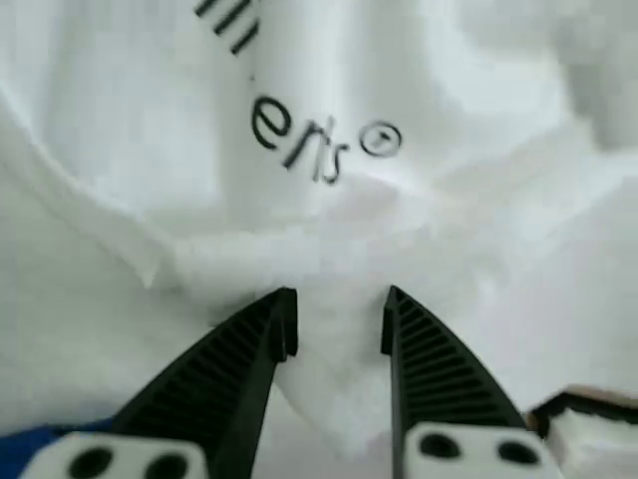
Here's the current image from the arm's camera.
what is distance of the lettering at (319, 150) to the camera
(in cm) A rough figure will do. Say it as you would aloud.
twelve centimetres
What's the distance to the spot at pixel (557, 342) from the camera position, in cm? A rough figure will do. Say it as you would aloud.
seventeen centimetres
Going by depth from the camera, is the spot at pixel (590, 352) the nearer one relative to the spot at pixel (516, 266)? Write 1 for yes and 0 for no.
0
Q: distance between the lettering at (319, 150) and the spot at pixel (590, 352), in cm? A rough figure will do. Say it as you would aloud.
fourteen centimetres
